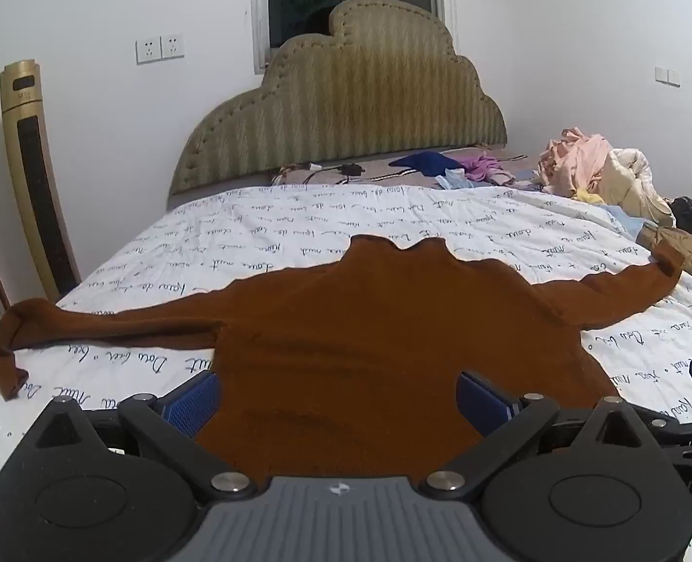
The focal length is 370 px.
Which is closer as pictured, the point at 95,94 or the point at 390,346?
the point at 390,346

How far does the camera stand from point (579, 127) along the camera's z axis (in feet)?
5.57

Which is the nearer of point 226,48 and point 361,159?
point 226,48

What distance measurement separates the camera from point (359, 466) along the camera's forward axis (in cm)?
23.8

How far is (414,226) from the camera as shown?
62.7 cm

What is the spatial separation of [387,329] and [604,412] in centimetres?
30.6

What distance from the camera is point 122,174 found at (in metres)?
1.01

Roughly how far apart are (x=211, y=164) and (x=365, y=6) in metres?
0.97

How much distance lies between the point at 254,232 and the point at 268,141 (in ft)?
2.56

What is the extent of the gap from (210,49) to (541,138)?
2.00 metres

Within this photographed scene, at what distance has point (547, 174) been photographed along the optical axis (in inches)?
45.90

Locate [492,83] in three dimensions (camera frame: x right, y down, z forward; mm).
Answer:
(945, -1267, 1933)

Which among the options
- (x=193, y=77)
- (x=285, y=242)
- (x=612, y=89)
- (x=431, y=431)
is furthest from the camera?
(x=612, y=89)

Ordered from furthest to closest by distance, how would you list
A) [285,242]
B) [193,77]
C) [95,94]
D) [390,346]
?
[193,77], [95,94], [285,242], [390,346]

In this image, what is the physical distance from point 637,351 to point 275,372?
0.41m

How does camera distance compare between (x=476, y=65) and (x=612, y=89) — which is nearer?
(x=612, y=89)

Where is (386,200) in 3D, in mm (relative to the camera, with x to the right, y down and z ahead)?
(84, -167, 735)

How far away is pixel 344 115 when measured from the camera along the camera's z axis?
1404 millimetres

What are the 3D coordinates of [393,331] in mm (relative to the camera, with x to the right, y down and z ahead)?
(50, 53, 377)

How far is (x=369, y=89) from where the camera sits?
1423 millimetres

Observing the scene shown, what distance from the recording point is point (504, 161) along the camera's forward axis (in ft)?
5.07

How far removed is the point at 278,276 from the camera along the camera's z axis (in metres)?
0.47

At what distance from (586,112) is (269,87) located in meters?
1.79
